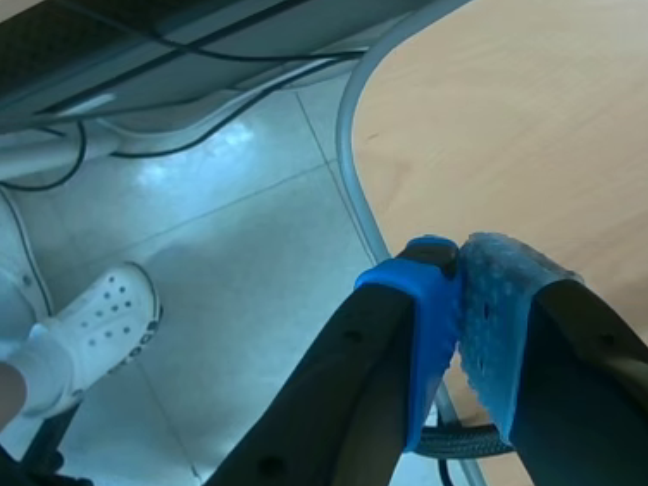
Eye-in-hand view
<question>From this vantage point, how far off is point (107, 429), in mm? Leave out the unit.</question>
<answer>1247</answer>
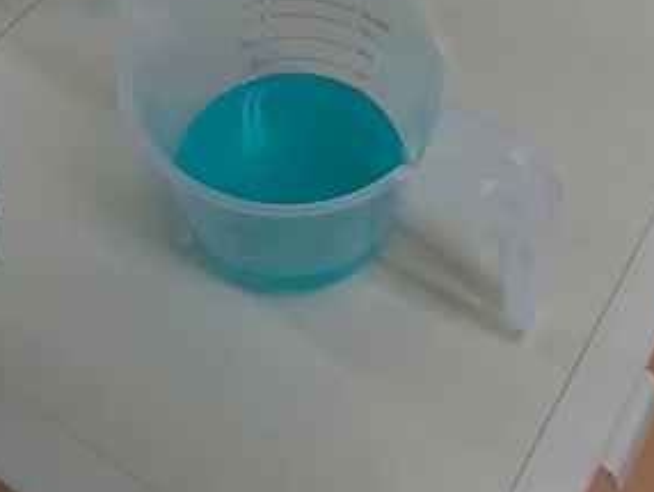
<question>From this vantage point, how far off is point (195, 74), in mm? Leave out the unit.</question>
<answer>304</answer>
